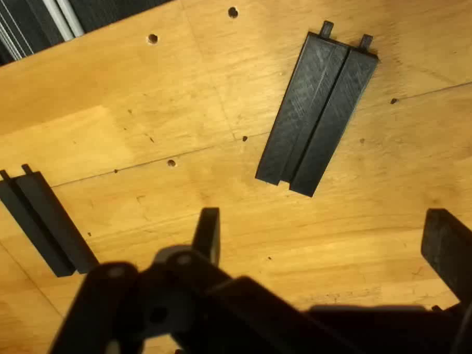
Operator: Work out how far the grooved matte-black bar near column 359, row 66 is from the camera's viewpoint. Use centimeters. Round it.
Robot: 32 cm
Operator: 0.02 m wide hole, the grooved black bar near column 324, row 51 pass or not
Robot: no
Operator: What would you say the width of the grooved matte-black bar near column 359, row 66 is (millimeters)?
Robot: 26 mm
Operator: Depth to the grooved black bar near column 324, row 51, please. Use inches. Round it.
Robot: 13 in
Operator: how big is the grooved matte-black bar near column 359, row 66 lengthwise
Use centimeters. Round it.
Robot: 15 cm
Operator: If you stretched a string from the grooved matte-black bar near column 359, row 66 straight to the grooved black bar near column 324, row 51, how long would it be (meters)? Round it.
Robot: 0.03 m
